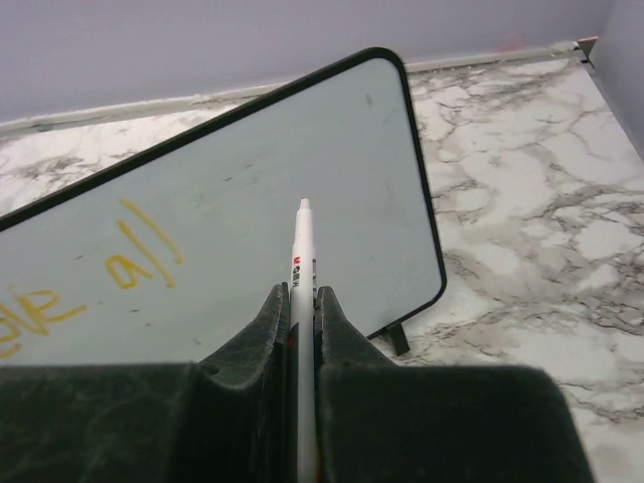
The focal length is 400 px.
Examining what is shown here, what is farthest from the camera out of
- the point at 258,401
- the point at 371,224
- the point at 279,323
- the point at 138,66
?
the point at 138,66

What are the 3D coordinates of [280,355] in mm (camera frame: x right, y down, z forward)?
(-10, 25, 88)

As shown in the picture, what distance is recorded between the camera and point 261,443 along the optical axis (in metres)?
0.065

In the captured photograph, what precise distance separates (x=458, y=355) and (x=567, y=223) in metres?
0.174

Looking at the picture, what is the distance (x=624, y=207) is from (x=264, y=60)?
0.470m

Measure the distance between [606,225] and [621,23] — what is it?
29.8 cm

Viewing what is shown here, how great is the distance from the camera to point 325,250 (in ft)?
0.880

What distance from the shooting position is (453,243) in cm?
38.7

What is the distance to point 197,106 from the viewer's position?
569mm

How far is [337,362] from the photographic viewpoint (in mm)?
81

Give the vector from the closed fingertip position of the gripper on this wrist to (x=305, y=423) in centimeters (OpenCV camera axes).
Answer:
(0.1, 2.5, -5.2)

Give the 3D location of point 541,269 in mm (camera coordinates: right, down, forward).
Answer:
(199, 23, 359)

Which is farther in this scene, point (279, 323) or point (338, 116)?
point (338, 116)

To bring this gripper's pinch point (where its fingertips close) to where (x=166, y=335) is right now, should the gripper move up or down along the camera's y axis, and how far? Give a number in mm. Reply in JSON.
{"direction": "down", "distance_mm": 40}

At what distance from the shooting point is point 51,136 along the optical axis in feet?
1.877

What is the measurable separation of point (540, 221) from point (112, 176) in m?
0.370

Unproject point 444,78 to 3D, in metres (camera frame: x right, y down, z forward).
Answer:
(0.157, -0.218, 0.516)

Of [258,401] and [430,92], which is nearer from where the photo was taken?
[258,401]

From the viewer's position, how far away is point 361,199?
25.9 cm

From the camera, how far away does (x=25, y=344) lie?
0.726 ft

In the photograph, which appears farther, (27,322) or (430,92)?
(430,92)

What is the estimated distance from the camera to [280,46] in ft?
1.750

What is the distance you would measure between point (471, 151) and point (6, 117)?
0.695 metres

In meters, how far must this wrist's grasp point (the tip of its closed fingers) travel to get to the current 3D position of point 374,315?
0.177

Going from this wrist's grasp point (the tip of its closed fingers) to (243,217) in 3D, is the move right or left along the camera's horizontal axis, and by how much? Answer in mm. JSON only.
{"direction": "left", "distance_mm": 43}

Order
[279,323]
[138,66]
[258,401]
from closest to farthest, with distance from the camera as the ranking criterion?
[258,401]
[279,323]
[138,66]

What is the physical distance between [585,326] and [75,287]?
1.236 ft
